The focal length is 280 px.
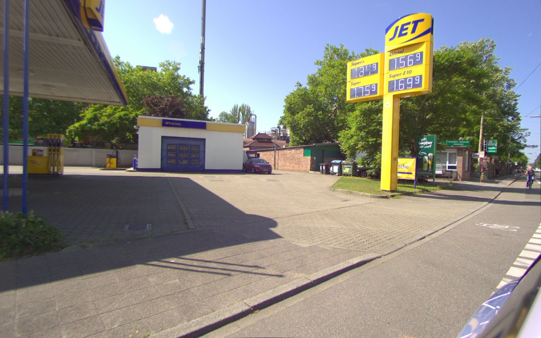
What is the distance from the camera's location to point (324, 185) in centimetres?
1666

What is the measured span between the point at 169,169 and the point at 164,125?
363cm

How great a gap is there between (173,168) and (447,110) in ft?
72.2

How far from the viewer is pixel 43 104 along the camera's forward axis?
36367mm

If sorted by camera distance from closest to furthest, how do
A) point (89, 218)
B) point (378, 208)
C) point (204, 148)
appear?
point (89, 218), point (378, 208), point (204, 148)

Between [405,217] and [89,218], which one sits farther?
[405,217]

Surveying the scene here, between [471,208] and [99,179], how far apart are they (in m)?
16.7

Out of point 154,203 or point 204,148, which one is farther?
point 204,148

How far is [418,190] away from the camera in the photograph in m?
14.4

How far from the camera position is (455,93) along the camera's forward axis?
72.2 ft

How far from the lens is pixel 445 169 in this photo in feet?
94.1

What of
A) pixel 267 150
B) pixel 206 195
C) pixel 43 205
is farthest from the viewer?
pixel 267 150

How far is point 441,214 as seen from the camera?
882 centimetres

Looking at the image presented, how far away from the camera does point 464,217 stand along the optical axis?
8714 mm

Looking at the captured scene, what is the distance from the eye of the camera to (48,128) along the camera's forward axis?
3603cm

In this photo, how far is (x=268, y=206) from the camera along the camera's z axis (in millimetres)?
8890

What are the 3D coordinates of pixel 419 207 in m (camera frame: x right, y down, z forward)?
(5.51, 1.44, 10.06)

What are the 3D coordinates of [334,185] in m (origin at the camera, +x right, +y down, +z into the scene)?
(3.60, 1.02, 14.81)

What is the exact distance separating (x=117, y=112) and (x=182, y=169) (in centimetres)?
1428

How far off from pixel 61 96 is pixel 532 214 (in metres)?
24.4

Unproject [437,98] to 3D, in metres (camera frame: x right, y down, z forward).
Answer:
(12.67, -4.80, 20.74)

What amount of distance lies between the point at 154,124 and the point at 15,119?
26129 millimetres

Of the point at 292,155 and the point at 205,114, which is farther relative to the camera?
the point at 205,114
